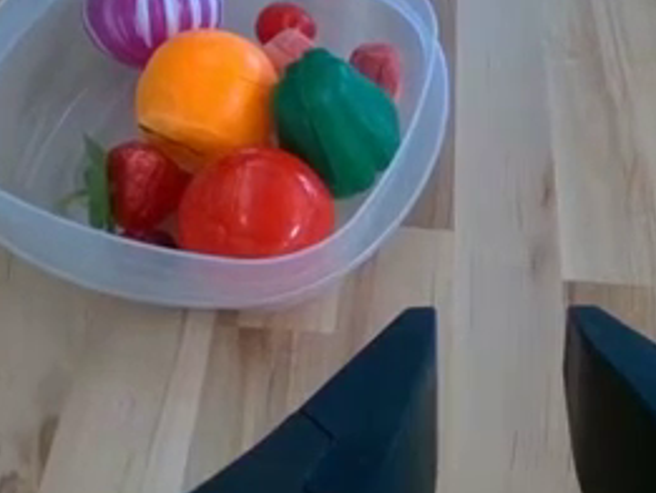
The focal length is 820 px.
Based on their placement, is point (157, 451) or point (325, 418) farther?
point (157, 451)

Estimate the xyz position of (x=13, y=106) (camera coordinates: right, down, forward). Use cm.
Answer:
(-12.9, -5.8, 35.5)

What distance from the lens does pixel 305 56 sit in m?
0.308

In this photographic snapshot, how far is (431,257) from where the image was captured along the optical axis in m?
0.321

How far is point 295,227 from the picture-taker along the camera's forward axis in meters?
0.283

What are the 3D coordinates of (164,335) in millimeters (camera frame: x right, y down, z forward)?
(-57, 31, 302)

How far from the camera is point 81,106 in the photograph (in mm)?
356

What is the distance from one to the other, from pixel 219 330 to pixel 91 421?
0.168ft

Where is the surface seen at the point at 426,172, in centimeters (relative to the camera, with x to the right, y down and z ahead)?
(4.0, -3.0, 32.8)

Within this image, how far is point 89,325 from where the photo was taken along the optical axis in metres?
0.303

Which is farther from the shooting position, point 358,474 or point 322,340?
point 322,340

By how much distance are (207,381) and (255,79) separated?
0.110 m

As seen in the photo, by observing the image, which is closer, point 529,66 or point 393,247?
point 393,247

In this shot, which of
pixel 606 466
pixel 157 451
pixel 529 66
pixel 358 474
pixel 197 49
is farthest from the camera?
pixel 529 66

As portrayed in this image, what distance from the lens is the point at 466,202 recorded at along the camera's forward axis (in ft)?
1.101

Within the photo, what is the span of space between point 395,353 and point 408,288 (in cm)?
22.5

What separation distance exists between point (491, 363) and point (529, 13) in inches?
7.56

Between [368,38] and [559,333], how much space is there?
167 millimetres

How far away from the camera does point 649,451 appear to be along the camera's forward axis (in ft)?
0.236

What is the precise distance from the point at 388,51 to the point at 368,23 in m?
0.024

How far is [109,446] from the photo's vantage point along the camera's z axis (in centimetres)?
28.1

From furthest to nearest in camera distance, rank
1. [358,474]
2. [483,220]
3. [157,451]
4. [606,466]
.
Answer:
[483,220]
[157,451]
[606,466]
[358,474]

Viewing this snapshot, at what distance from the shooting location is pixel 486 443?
282 millimetres
